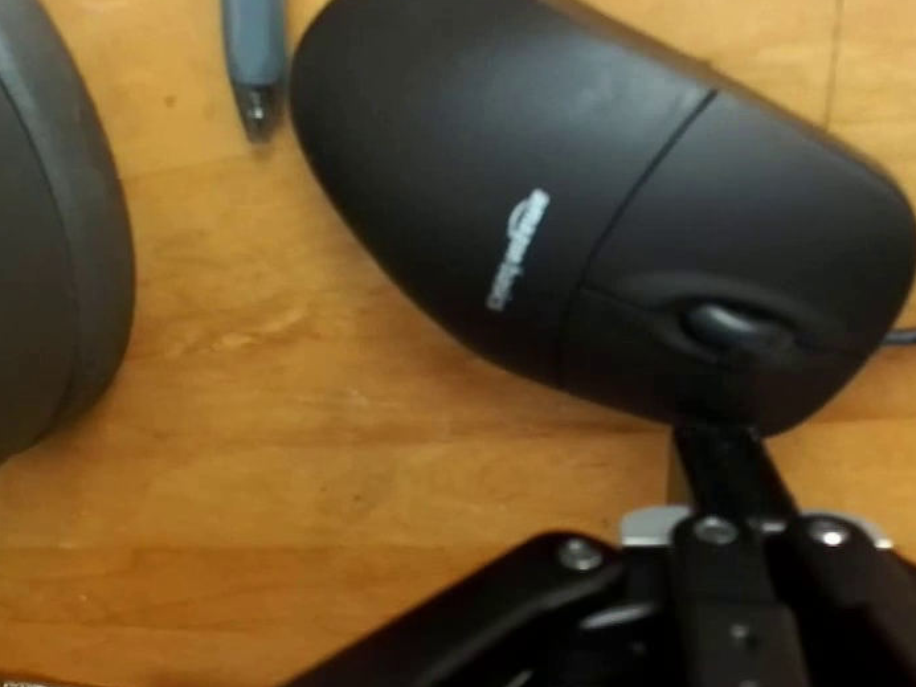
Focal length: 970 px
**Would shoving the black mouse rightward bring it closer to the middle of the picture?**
no

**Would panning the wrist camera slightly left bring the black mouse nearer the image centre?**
no

